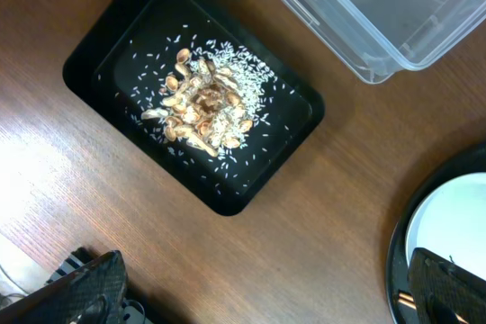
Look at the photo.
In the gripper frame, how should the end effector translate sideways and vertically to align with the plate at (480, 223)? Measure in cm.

Go 27.7 cm right and 16.8 cm down.

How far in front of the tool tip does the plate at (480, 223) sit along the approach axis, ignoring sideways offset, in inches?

Something like 9.3 in.

